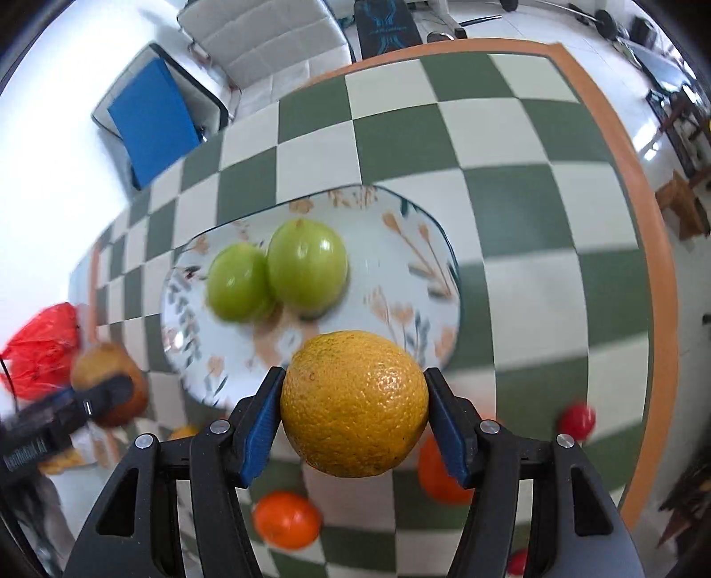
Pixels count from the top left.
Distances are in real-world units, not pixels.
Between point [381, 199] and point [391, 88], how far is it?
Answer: 13.8 centimeters
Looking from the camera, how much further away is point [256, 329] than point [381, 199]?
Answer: 4.6 centimeters
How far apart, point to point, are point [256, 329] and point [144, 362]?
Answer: 22.7 centimeters
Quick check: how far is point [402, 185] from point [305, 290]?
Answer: 11.1 centimeters
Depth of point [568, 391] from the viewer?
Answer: 14.7 centimeters
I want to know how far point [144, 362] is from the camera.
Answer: 29.0 centimeters
